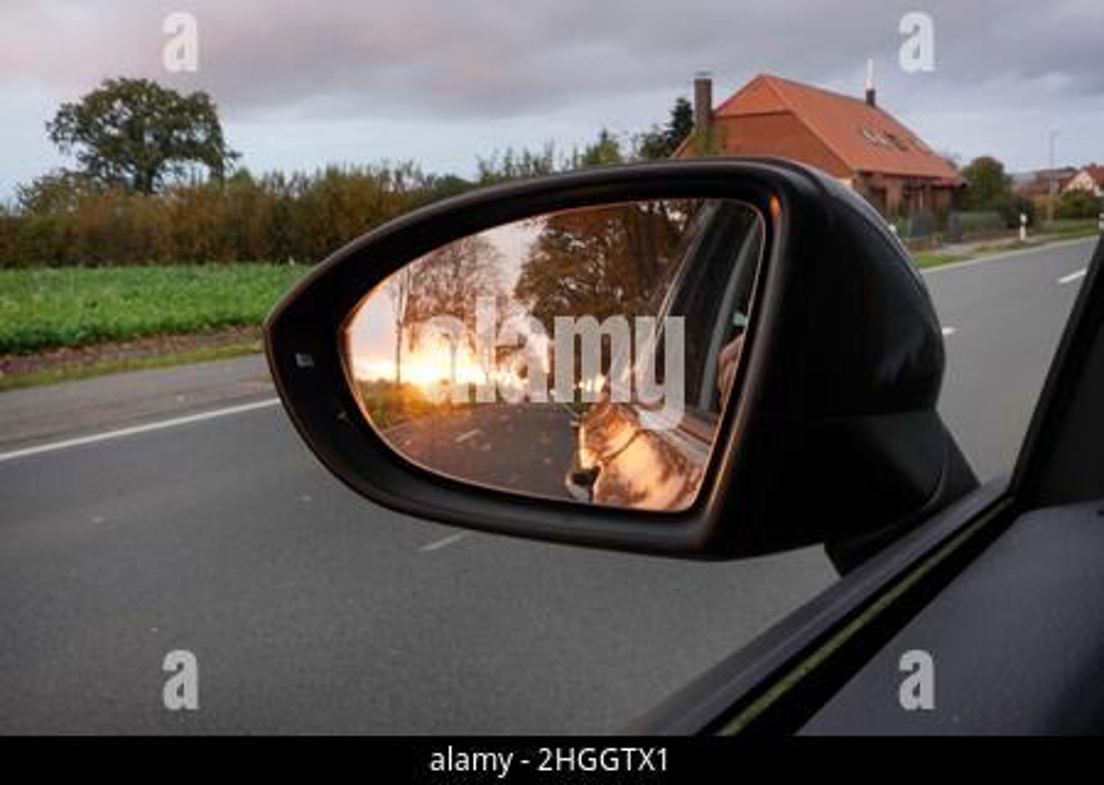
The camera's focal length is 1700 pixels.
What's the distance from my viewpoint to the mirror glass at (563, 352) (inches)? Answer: 27.9
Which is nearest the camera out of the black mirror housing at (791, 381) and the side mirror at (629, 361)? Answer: black mirror housing
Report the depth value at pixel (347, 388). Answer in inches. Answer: 29.4
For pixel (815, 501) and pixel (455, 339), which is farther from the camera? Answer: pixel (455, 339)
